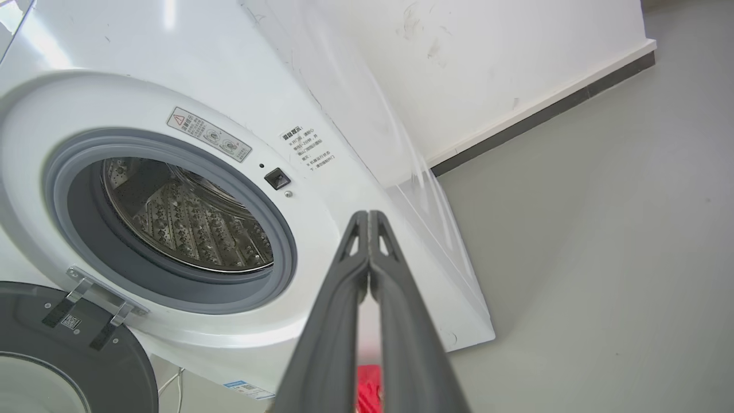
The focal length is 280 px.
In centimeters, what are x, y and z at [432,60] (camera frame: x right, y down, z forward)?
(18.9, -40.1, 79.1)

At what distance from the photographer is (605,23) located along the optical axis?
0.71 metres

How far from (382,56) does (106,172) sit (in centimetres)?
68.4

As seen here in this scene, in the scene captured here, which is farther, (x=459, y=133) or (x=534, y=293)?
(x=459, y=133)

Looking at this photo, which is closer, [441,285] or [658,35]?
[441,285]

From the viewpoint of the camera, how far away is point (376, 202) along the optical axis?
0.32 meters

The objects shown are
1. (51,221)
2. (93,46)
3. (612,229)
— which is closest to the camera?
(93,46)

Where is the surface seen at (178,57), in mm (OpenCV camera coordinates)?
(-159, -124, 236)

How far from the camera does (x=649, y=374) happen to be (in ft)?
1.22

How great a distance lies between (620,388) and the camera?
0.38 m

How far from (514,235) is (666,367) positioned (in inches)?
13.55

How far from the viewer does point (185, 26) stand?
8.76 inches

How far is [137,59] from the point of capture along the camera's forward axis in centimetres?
23.7

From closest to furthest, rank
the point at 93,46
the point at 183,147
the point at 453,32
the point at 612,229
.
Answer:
the point at 93,46 → the point at 183,147 → the point at 612,229 → the point at 453,32

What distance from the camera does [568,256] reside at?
556 millimetres

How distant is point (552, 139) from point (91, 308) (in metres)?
1.11

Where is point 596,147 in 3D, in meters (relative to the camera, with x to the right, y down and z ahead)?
(0.579, -0.141, 0.695)

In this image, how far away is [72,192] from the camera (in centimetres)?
36.5

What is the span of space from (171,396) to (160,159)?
1.14 m

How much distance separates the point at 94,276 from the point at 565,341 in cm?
79.5

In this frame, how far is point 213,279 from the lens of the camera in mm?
554

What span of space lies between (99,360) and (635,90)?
1.33 metres

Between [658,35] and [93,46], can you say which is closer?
[93,46]
